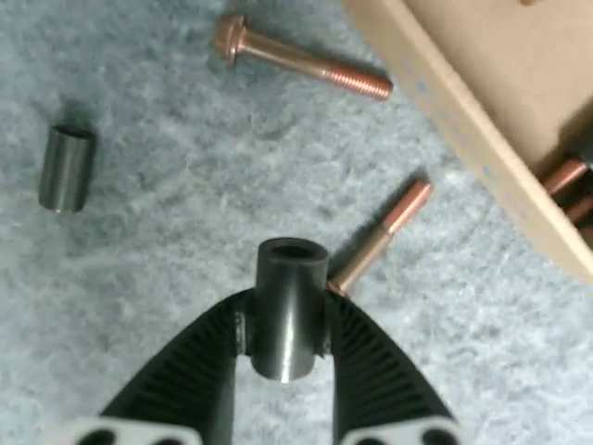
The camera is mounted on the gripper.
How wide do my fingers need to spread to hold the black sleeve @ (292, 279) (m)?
0.023 m
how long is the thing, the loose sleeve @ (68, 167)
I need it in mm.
37 mm
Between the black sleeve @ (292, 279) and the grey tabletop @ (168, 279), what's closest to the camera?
the black sleeve
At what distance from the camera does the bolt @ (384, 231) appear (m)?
0.192 m
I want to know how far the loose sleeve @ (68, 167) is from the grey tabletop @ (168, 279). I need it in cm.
6.7 cm
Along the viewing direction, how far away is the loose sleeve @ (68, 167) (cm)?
17.6 cm
